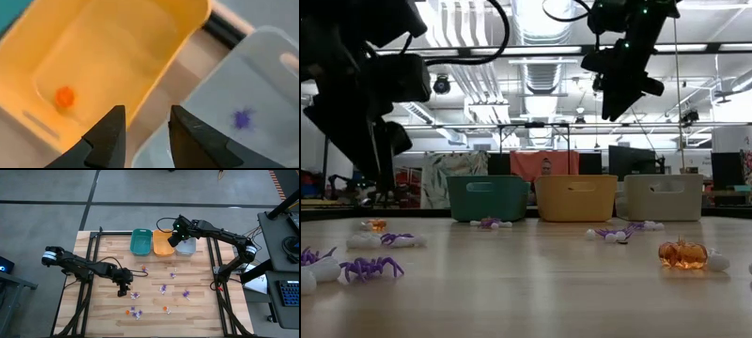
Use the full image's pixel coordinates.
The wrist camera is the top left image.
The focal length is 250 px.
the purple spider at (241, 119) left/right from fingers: 12.3cm right
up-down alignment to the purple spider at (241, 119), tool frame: 9.5cm down
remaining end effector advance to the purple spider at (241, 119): 16.3cm
